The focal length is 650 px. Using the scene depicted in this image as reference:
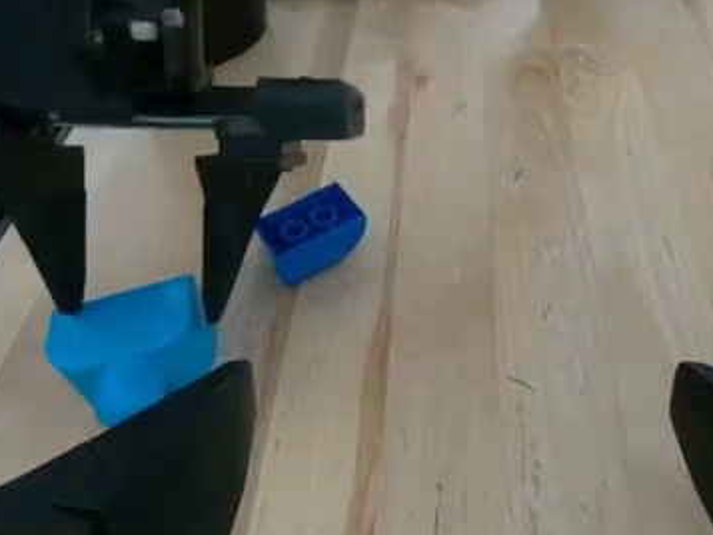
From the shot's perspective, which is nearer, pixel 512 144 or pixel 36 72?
pixel 36 72

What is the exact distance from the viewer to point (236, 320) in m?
0.31

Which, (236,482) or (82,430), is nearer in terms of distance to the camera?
(236,482)

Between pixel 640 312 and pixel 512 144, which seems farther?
pixel 512 144

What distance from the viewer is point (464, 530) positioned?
0.23 metres

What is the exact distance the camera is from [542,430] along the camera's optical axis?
24.4cm

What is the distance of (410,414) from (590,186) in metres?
0.16

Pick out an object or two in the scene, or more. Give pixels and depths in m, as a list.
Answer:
- small dark-blue brick (308, 232): 0.310 m

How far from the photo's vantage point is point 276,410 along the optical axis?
27.3 cm

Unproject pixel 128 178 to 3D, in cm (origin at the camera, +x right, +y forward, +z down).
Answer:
(-13.6, 40.2, -5.3)

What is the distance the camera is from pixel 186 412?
0.280ft

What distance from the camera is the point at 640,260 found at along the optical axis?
0.29m

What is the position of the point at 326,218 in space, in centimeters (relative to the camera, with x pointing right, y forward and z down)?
(-1.4, 31.4, -2.3)

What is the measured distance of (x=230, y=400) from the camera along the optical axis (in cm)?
9.4

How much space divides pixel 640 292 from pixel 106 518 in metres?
0.26

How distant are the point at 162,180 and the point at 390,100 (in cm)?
14.7

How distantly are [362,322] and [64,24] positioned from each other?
0.548 ft

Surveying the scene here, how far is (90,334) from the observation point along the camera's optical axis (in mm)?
274
